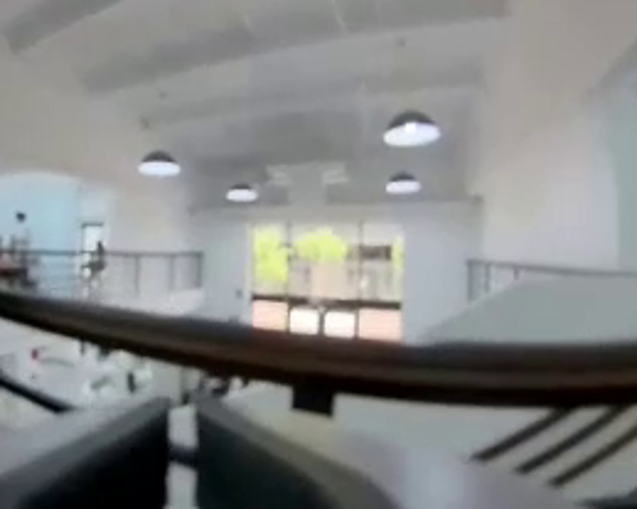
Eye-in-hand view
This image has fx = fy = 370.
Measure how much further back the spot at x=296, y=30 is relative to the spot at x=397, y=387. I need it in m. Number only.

3.52

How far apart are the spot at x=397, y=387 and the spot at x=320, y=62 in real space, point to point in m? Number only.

4.80

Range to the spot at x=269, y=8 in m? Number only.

3.58

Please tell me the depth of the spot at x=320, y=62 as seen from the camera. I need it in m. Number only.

4.51

